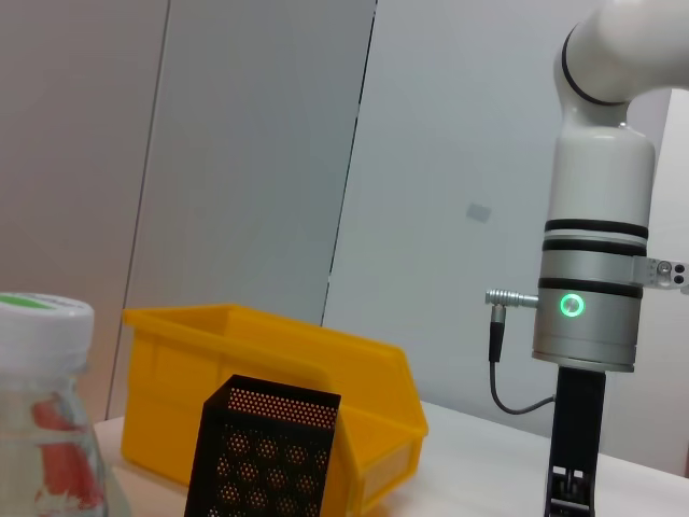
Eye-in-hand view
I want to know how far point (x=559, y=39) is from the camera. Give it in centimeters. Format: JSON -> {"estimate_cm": 84.6}
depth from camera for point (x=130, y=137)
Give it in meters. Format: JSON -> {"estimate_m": 0.571}
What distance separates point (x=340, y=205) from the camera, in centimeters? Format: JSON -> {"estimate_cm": 94.5}
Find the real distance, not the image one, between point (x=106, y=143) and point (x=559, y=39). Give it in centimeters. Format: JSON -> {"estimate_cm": 59.1}
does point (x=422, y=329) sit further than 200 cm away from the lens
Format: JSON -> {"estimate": false}
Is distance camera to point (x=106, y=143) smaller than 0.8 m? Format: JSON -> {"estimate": true}
